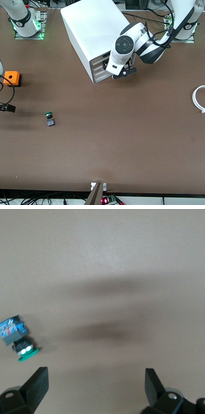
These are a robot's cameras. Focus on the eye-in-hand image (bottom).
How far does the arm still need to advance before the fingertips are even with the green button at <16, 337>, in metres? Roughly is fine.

about 0.12 metres

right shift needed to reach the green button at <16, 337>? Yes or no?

no

